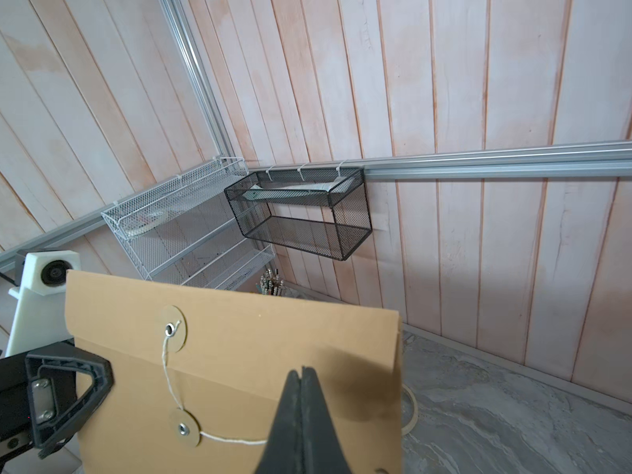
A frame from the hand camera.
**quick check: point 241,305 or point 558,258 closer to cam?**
point 241,305

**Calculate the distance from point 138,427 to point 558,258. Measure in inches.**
roughly 22.6 inches

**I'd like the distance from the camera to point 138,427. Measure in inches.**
roughly 6.9 inches

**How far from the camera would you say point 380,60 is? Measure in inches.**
roughly 17.9 inches

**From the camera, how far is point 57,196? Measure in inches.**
roughly 21.0 inches

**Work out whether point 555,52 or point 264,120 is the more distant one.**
point 264,120

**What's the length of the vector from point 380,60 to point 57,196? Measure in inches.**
roughly 27.3 inches

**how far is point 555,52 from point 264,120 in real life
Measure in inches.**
roughly 21.5 inches

